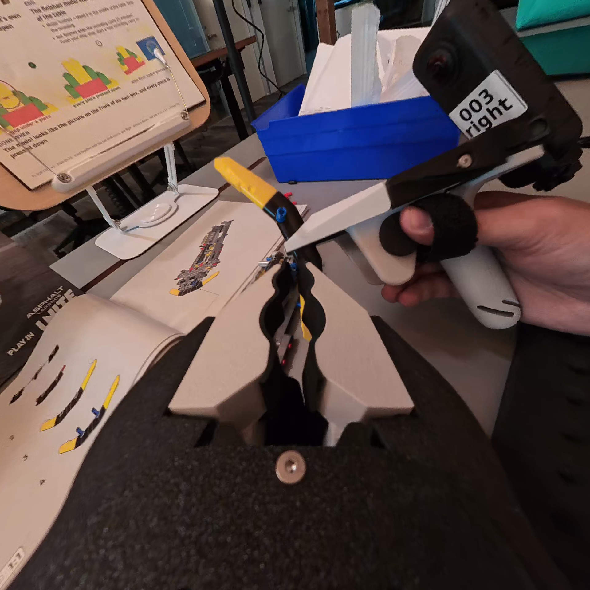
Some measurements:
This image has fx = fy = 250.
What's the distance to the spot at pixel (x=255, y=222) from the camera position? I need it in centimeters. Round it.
Approximately 39 centimeters

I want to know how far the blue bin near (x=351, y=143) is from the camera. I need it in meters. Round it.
Approximately 0.36 meters

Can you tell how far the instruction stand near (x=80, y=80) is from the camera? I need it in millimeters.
Approximately 317 millimeters

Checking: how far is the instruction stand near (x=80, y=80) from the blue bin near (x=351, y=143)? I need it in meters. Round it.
Approximately 0.36 meters

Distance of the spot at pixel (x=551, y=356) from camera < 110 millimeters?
Nope

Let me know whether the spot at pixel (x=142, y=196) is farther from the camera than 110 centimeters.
Yep

